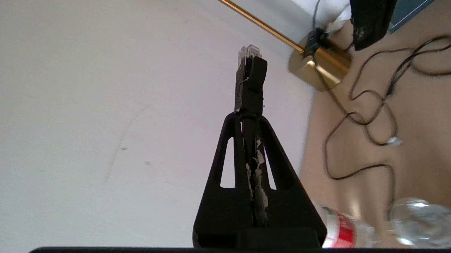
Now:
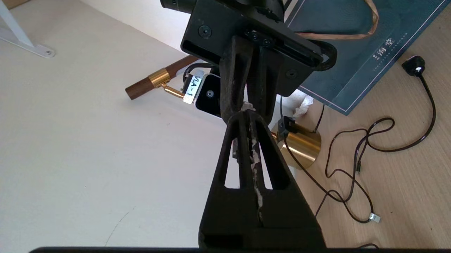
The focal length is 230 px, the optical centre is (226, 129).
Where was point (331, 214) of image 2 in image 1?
[347, 135]
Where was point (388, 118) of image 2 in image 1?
[447, 37]
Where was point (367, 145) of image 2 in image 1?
[410, 66]
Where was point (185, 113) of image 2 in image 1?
[205, 13]
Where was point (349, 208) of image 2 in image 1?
[369, 131]
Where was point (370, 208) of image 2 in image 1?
[393, 132]
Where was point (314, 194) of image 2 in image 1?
[331, 116]
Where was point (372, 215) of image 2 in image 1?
[393, 138]
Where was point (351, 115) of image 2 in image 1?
[398, 32]
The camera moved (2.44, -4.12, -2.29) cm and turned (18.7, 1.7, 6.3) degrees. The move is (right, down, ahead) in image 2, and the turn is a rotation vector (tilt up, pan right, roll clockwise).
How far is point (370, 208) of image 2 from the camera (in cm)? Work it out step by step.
Match in image 1: (393, 132)
Lens distortion: small
Without the rotation = (393, 132) rotated by (-18.7, -1.7, -6.3) degrees = (394, 190)
Parallax in x = 394 − 370 = 24 px
Pixels from centre = 394 − 226 = 168 px
Depth = (focal length × move right − pixels from centre × move ahead) ÷ parallax = (230 × 2.44 − 168 × (-2.29)) ÷ 24 = (561.2 − (-384.72)) ÷ 24 = 945.92 ÷ 24 = 39.4 cm
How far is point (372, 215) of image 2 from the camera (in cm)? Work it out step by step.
Match in image 1: (393, 138)
Lens distortion: small
Without the rotation = (393, 138) rotated by (-18.7, -1.7, -6.3) degrees = (396, 196)
Parallax in x = 396 − 372 = 24 px
Pixels from centre = 396 − 226 = 170 px
Depth = (focal length × move right − pixels from centre × move ahead) ÷ parallax = (230 × 2.44 − 170 × (-2.29)) ÷ 24 = (561.2 − (-389.3)) ÷ 24 = 950.5 ÷ 24 = 39.6 cm
